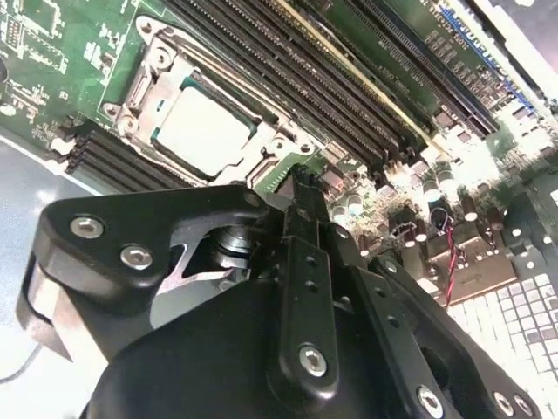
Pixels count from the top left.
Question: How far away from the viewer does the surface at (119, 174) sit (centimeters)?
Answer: 22.2 centimeters

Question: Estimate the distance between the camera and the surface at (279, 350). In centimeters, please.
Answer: 6.2 centimeters

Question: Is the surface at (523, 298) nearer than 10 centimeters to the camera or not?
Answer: no

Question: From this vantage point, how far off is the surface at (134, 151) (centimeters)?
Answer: 20.8 centimeters

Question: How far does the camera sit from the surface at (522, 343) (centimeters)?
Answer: 15.7 centimeters

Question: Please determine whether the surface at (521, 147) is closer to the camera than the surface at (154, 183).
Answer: yes

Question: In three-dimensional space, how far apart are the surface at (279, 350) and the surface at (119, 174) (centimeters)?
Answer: 19.6 centimeters

